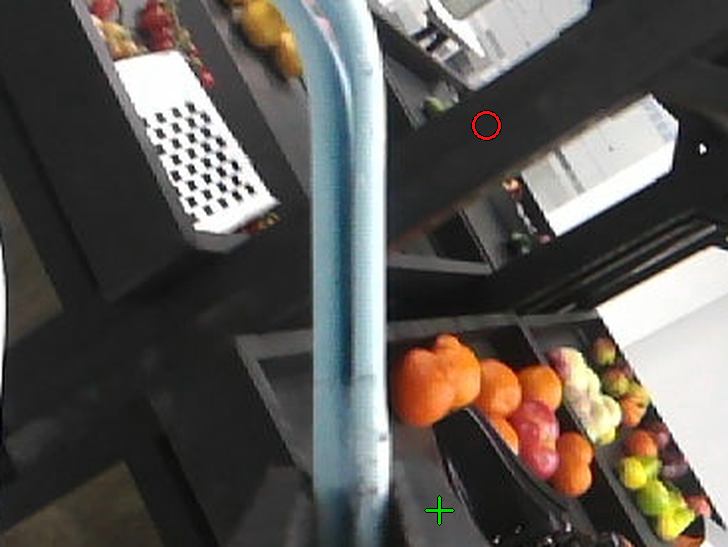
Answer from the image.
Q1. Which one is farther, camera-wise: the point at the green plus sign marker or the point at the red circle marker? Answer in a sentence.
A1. The point at the red circle marker, it's more distant.

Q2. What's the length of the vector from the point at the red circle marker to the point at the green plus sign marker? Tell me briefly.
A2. Somewhere around 29.0 inches.

